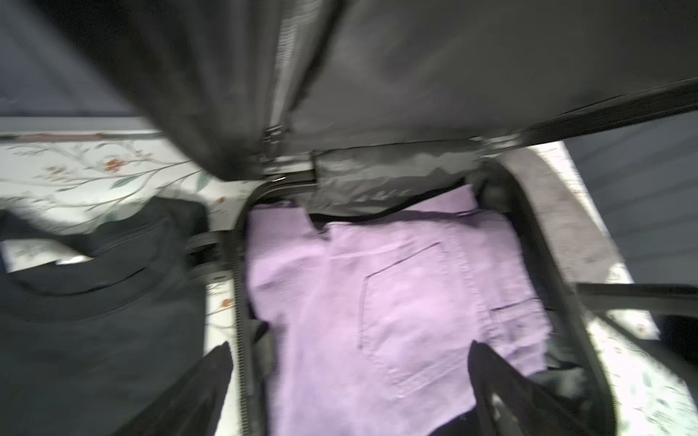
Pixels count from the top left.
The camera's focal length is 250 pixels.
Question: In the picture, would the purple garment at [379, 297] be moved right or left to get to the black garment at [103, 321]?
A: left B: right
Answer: A

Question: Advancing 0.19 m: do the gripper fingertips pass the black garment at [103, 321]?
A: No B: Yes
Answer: B

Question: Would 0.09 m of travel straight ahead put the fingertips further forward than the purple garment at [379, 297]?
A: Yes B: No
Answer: B

